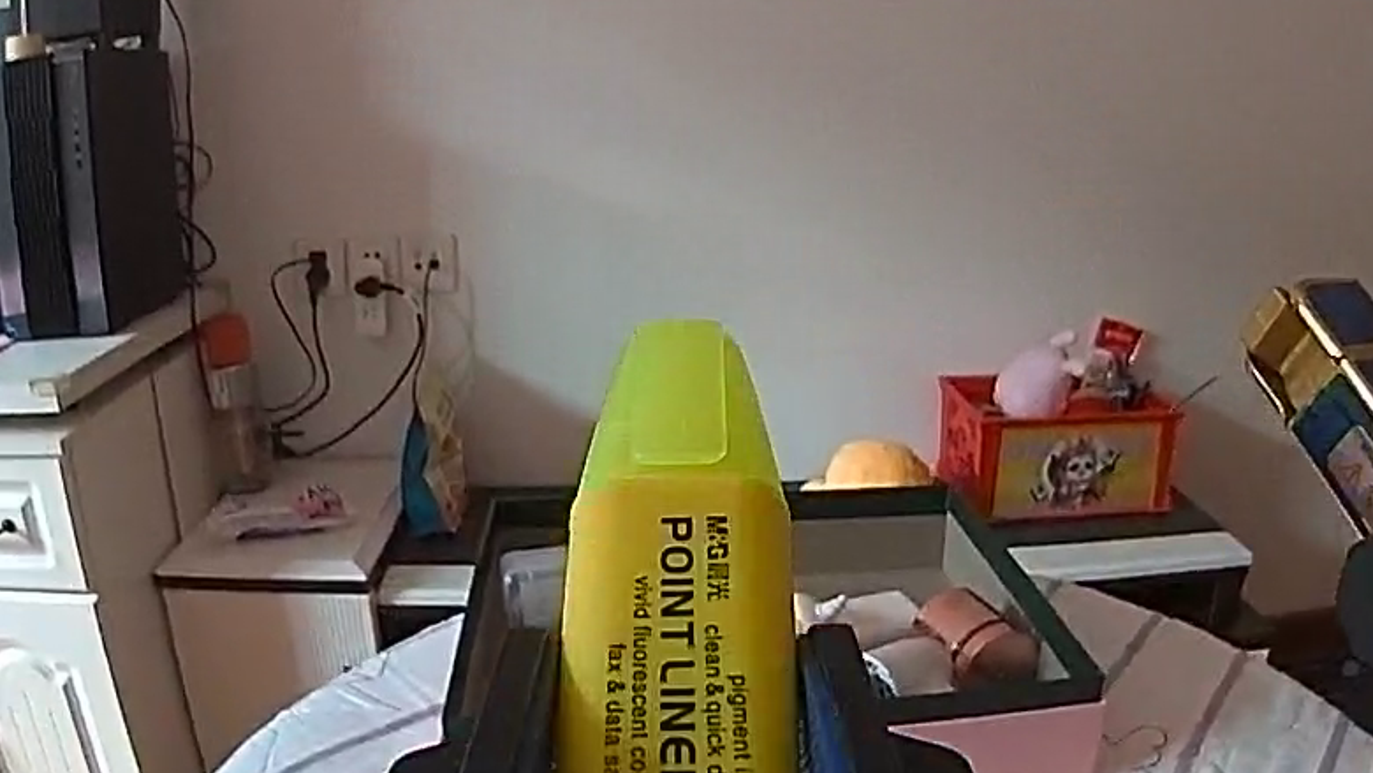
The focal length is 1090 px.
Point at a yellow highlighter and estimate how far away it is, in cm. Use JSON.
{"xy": [675, 717], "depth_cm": 10.5}
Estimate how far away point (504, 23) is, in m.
1.500
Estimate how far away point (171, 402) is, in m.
1.365
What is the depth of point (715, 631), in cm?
11.0
